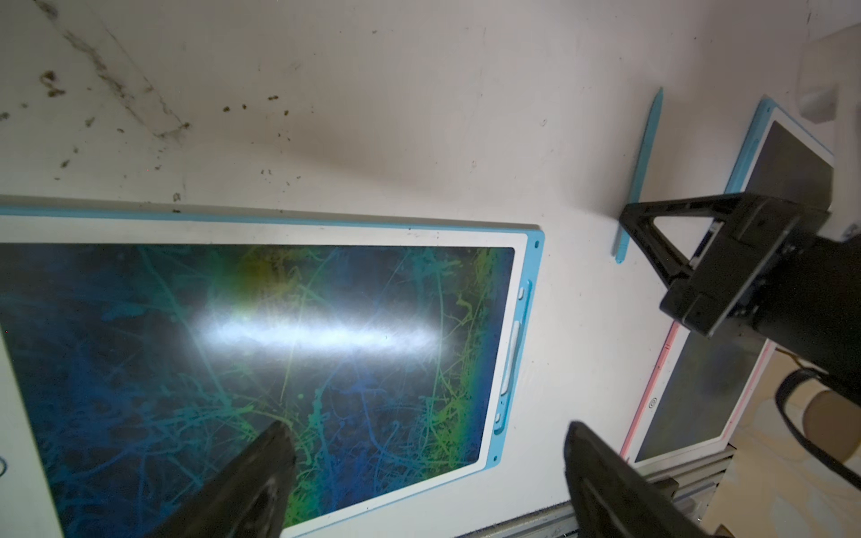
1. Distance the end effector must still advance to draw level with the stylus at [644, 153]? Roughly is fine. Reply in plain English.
The remaining forward travel before the fingers are even with the stylus at [644, 153] is 7 in.
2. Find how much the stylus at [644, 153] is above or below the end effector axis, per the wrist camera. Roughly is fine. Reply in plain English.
The up/down move of the end effector in its own frame that lines it up with the stylus at [644, 153] is 2 in up.
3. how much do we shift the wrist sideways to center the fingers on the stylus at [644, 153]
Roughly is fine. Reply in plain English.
The sideways correction needed to align the end effector with the stylus at [644, 153] is 6 in to the right.
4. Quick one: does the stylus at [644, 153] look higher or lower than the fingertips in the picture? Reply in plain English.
In the picture, the stylus at [644, 153] appears higher than the fingertips.
